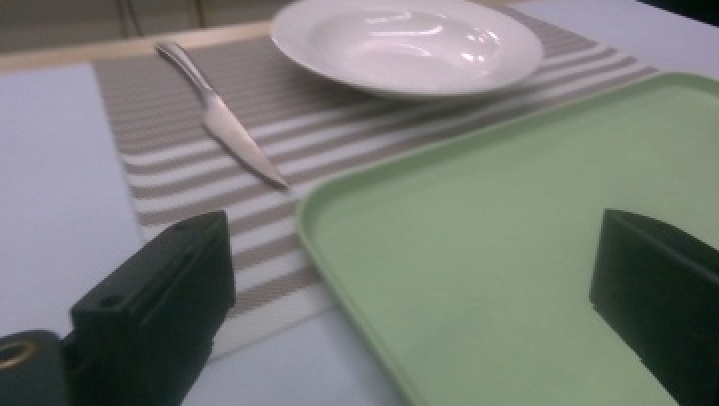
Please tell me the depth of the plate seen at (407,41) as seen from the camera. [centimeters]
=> 39.3 centimetres
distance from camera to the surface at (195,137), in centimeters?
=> 27.1 centimetres
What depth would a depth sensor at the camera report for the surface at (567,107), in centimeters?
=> 30.9 centimetres
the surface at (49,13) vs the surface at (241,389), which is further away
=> the surface at (49,13)
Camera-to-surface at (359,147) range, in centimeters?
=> 27.6 centimetres
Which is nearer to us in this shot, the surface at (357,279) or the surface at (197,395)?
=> the surface at (197,395)
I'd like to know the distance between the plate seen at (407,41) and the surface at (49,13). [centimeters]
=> 106.6 centimetres
